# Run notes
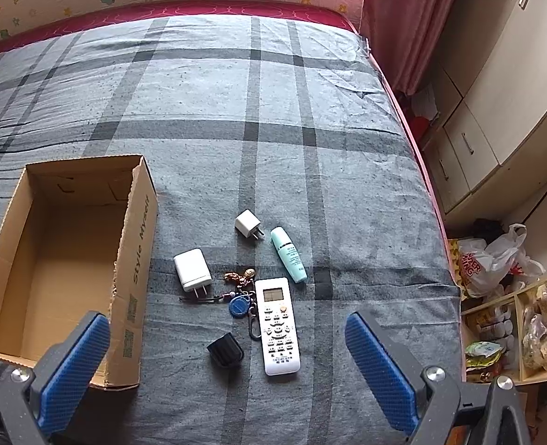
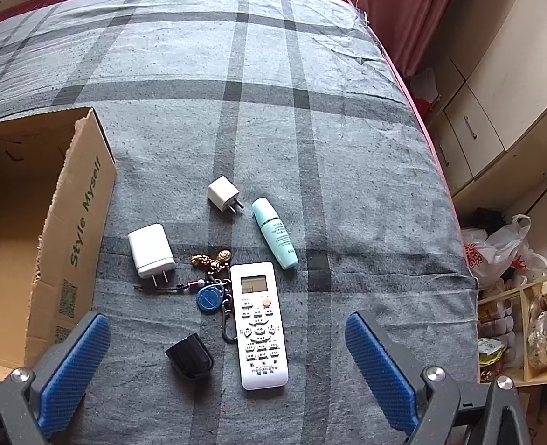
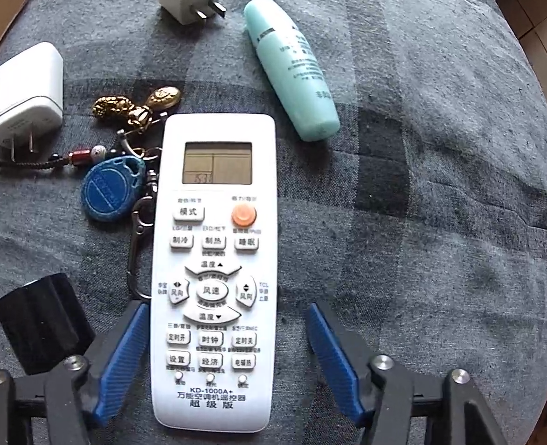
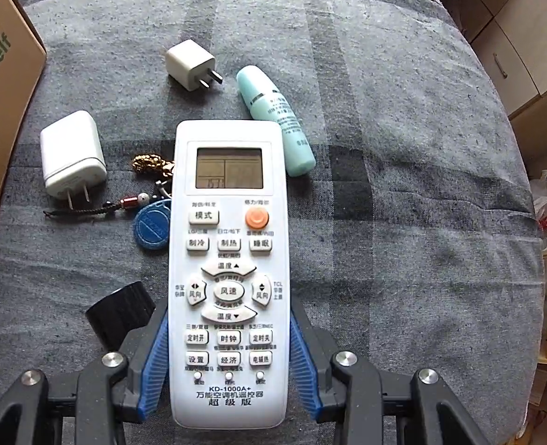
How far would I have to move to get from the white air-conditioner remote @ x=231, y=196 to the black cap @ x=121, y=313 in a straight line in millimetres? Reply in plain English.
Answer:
Somewhere around 81 millimetres.
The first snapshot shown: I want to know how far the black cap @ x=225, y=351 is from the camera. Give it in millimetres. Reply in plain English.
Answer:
It's 329 millimetres away.
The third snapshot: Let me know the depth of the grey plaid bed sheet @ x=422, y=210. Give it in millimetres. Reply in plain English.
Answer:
Looks like 131 millimetres.
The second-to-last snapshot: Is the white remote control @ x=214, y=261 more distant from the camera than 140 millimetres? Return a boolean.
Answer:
false
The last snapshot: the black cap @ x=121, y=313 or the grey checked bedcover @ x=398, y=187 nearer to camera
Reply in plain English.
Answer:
It's the black cap.
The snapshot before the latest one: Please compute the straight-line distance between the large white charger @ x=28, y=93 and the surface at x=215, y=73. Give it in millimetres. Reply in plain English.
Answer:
That's roughly 96 millimetres.
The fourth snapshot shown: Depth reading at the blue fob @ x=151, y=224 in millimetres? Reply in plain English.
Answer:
About 159 millimetres from the camera.
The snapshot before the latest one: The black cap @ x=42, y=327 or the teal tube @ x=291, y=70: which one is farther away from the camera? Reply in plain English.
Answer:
The teal tube lies farther out.
